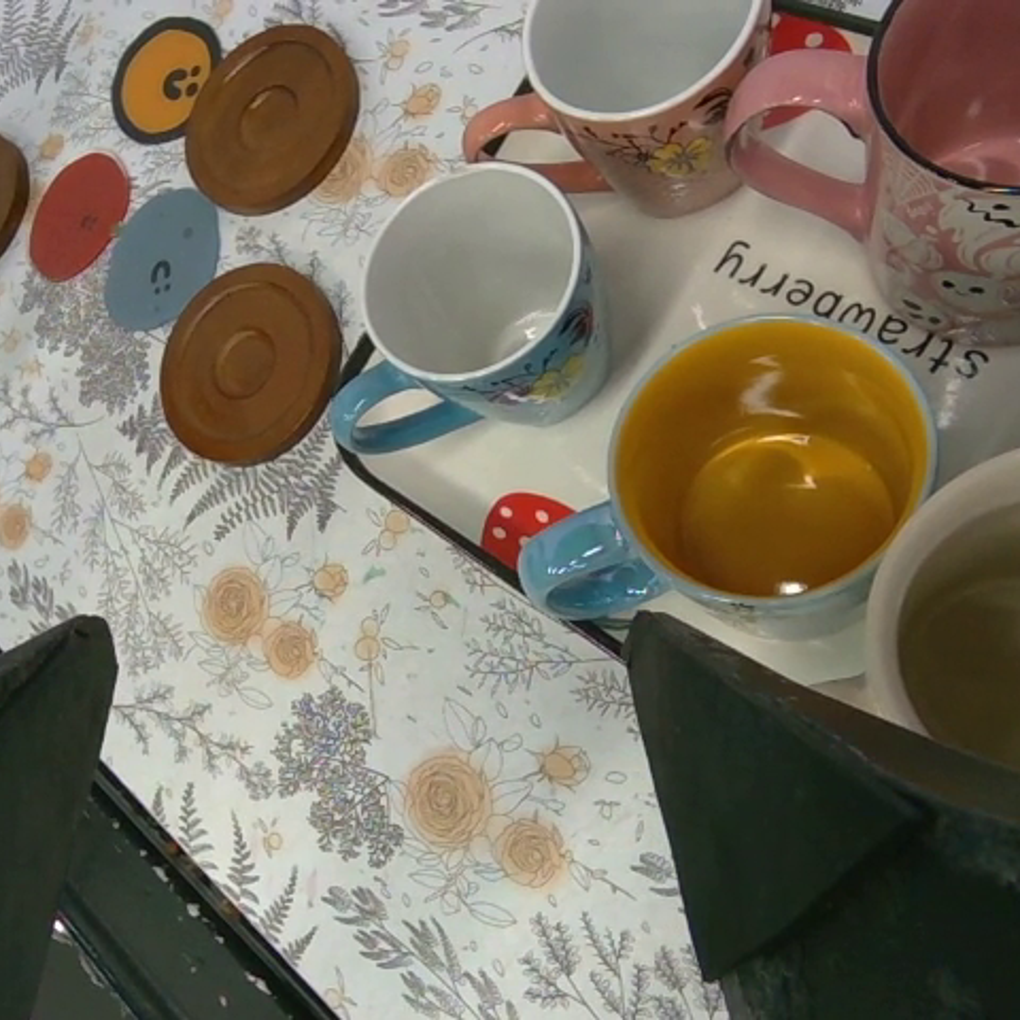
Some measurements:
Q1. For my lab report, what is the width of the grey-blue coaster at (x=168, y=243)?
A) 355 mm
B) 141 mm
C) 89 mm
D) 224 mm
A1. C

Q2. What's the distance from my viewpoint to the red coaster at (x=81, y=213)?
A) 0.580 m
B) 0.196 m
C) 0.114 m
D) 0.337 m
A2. A

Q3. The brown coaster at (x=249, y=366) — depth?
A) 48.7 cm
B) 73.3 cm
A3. A

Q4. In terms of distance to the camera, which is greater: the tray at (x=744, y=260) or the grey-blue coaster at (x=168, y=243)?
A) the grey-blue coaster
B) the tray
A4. A

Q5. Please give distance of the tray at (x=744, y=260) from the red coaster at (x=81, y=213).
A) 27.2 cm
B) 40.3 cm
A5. B

